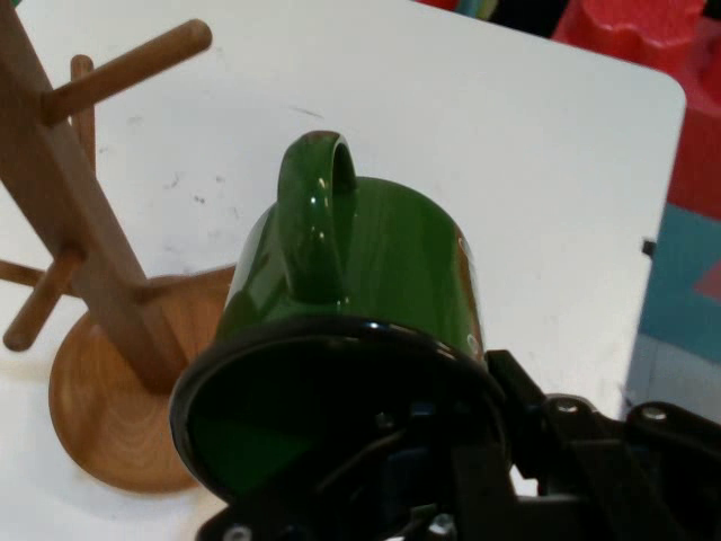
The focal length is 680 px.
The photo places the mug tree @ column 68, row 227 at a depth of 0.266 meters.
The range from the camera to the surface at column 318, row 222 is 0.136 meters.
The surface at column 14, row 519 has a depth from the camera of 0.416 meters.
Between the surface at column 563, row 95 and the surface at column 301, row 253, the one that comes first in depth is the surface at column 301, row 253.
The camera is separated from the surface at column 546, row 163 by 0.581 meters.
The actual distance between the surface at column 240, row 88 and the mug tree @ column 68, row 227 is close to 0.374 meters.
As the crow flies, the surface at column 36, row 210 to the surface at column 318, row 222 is 0.163 meters.
